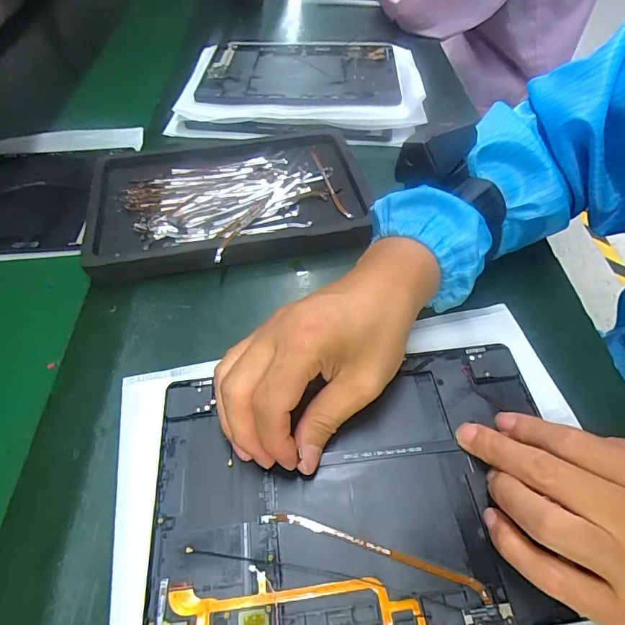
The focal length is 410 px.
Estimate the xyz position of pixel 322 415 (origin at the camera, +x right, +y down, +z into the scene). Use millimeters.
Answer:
(6, 59, 237)

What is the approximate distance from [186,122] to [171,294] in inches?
9.10

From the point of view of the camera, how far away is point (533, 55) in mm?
764

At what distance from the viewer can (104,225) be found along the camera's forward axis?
0.363m

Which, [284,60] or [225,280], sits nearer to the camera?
[225,280]

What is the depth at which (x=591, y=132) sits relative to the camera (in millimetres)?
282

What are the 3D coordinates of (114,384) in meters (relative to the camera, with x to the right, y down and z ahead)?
(-0.134, 0.049, 0.281)

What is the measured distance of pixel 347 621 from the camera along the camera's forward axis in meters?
0.202

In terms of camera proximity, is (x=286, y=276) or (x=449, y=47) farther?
(x=449, y=47)

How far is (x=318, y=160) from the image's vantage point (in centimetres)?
41.3

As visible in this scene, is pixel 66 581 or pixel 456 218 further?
pixel 456 218

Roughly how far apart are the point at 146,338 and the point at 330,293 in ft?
0.488

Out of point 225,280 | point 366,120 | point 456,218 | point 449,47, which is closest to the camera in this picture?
point 456,218

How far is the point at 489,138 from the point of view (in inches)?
11.99

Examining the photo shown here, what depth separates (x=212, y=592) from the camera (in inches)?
8.27

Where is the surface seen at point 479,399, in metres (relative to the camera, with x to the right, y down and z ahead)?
(0.109, 0.057, 0.270)

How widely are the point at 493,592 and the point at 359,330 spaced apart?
0.482 feet

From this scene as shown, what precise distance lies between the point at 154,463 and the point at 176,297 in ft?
0.424

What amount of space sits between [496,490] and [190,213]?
1.002 feet

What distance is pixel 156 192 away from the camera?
0.381 m

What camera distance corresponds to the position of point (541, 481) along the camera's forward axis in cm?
20.5

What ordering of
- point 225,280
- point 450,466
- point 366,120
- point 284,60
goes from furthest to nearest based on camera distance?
point 284,60, point 366,120, point 225,280, point 450,466

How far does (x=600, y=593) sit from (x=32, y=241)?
0.469 meters
